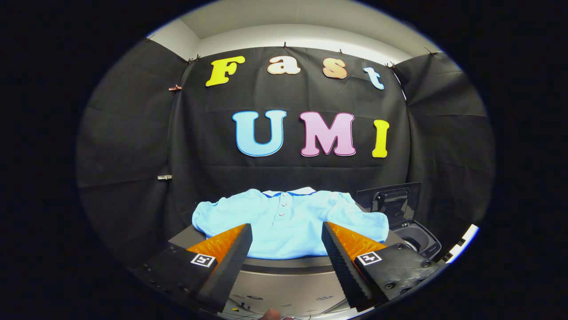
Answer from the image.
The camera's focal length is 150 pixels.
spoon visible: No
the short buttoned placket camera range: 32.6 cm
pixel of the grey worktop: (284, 266)
